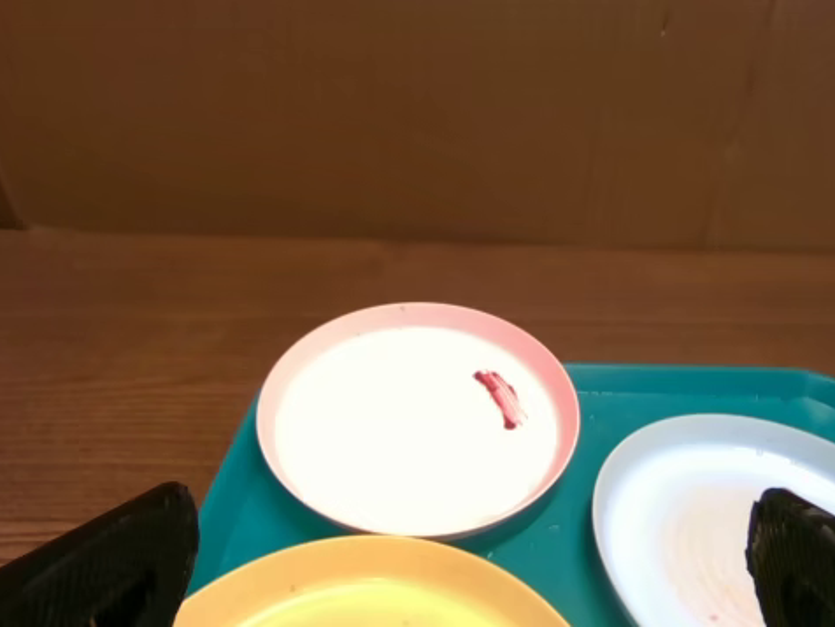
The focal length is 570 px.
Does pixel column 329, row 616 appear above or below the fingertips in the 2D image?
below

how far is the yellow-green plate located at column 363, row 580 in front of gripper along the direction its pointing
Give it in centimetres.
10.5

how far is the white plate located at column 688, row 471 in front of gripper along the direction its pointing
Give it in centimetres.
18.1

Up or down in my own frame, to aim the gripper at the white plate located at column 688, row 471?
down

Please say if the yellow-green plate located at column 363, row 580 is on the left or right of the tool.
left

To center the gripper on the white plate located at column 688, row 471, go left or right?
right

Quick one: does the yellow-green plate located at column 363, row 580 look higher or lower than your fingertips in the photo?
lower

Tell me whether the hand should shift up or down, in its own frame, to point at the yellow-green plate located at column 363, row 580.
down

